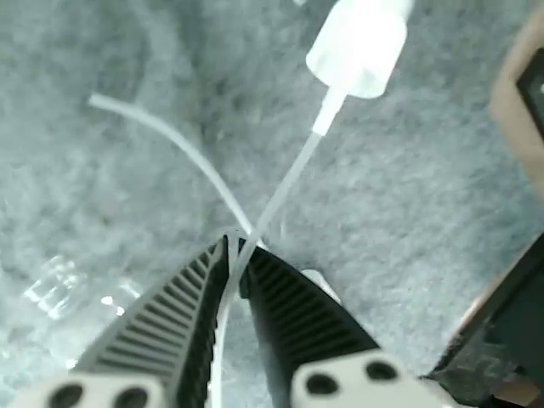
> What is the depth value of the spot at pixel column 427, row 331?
183 millimeters
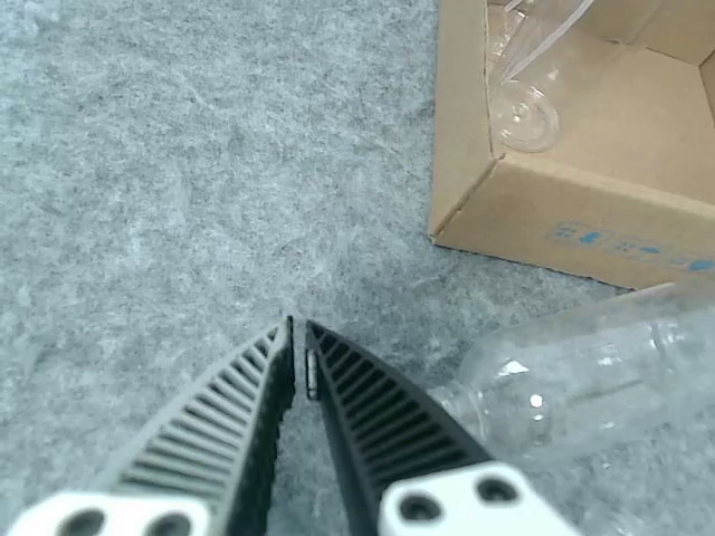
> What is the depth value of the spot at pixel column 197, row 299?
164 millimeters
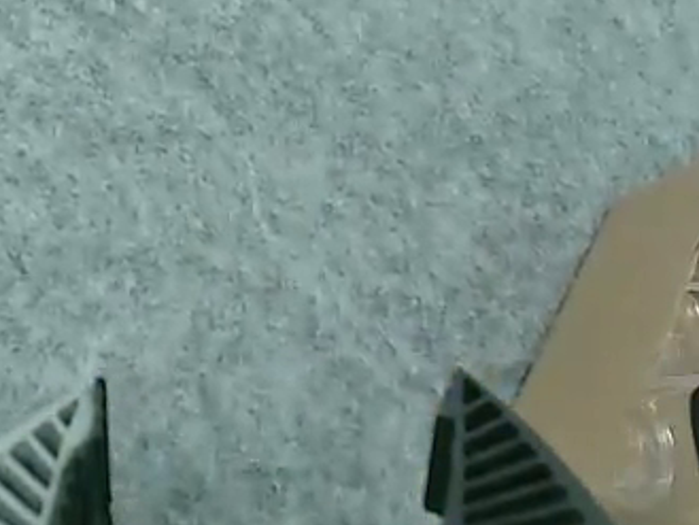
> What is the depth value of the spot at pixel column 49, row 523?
101 millimeters
